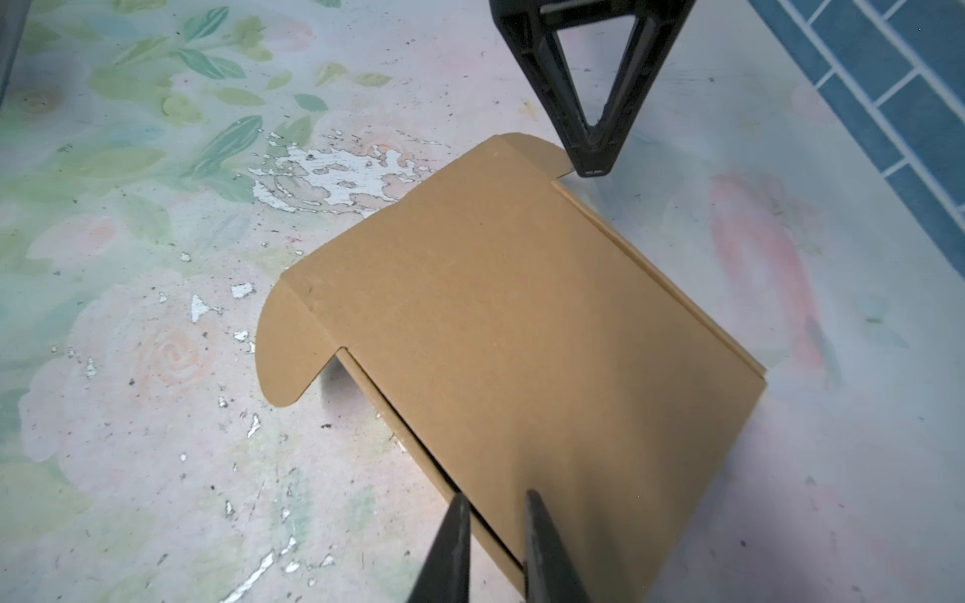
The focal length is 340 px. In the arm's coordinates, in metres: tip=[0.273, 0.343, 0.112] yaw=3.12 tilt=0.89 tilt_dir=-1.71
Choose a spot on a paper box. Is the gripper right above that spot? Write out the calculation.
Paper box: pixel (544, 371)
Where the gripper would land: (471, 499)
Offset right in the picture ≈ 0.034 m
Offset up in the picture ≈ 0.050 m
Picture right, in the arm's axes = (cos(yaw), sin(yaw)) = (cos(3.12), sin(3.12)) = (-1.000, 0.022)
Picture up, in the arm's axes = (-sin(yaw), cos(yaw)) = (-0.022, -1.000)
Move = offset right × picture right + offset up × picture up = 0.034 × (-1.000, 0.022) + 0.050 × (-0.022, -1.000) = (-0.035, -0.049) m
New position = tip + move = (0.273, 0.343) + (-0.035, -0.049) = (0.238, 0.294) m
Length of the move = √((-0.035)² + (-0.049)²) = 0.060 m
Lined up (within 0.02 m)? 0.060 ≥ 0.02, so no
